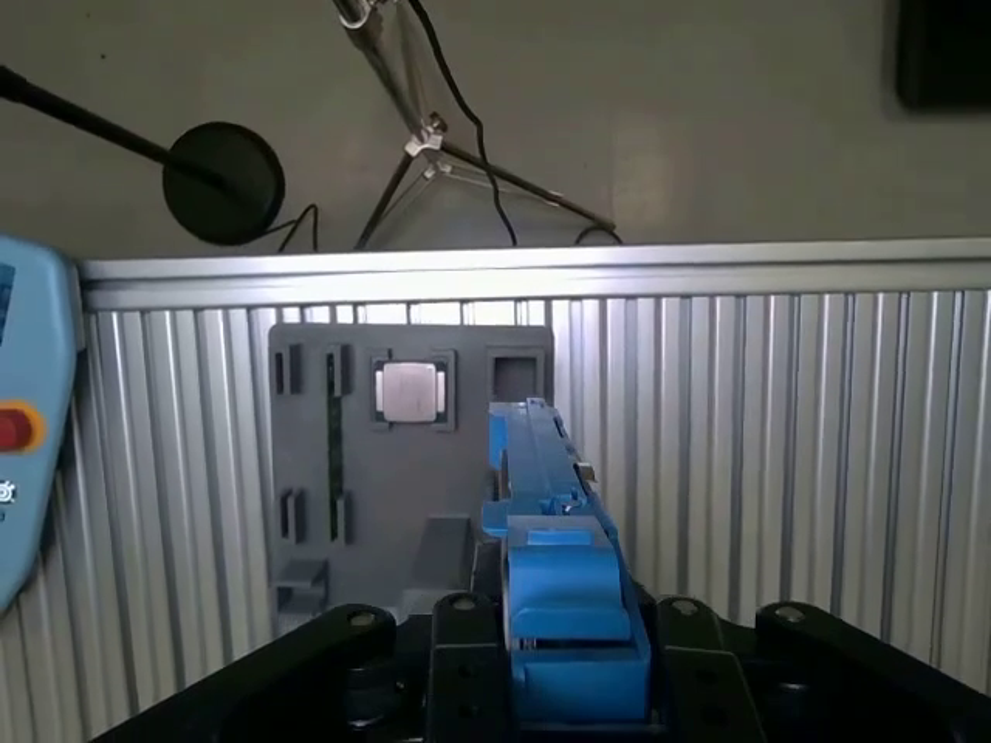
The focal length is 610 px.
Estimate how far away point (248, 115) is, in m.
1.22
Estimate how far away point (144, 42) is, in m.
1.20
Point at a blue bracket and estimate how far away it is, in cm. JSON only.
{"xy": [579, 646], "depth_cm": 9.4}
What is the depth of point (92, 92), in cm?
122.0
